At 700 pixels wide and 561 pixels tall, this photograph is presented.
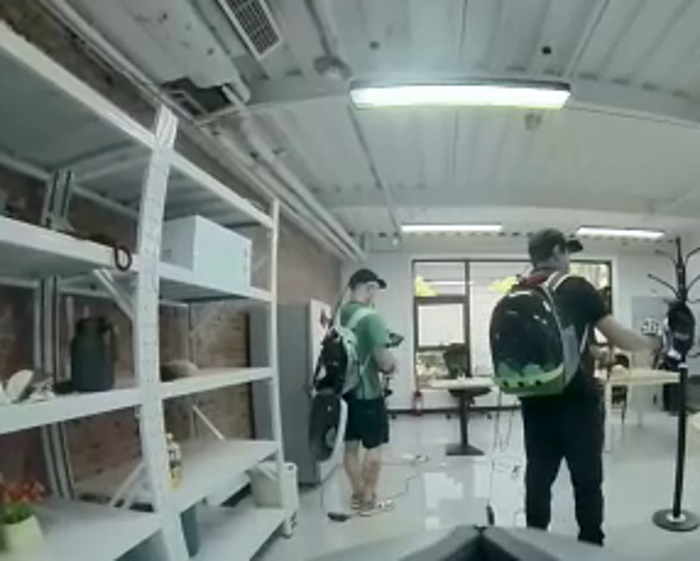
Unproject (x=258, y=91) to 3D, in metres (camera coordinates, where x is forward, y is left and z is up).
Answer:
(2.427, 0.620, 1.188)

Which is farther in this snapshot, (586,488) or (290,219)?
(290,219)

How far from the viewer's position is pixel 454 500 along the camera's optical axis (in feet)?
7.00

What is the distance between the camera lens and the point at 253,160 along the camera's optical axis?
2783 mm

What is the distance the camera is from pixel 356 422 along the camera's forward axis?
2.24 metres

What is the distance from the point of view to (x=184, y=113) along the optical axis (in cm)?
218.3

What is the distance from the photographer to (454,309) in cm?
464.8

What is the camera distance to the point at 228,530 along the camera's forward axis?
1.70m

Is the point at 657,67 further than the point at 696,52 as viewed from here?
Yes

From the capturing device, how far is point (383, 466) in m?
3.03

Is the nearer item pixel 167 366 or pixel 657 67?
pixel 167 366

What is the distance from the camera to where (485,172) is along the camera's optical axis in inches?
138.13

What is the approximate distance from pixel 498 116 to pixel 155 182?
91.57 inches

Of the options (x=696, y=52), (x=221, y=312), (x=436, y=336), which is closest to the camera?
(x=696, y=52)

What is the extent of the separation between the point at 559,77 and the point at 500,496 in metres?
2.83

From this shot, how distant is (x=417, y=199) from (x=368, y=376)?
235.0 centimetres

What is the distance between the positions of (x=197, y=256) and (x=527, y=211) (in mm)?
3519

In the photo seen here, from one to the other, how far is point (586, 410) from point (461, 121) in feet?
7.69

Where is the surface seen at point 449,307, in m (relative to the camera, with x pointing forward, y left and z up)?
(4.672, -1.250, -0.328)

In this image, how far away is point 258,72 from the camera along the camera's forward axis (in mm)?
2395

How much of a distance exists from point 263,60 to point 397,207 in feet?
6.99

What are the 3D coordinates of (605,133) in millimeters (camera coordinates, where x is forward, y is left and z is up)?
(2468, -1911, 1292)

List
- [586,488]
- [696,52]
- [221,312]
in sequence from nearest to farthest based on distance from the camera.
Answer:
[586,488], [696,52], [221,312]
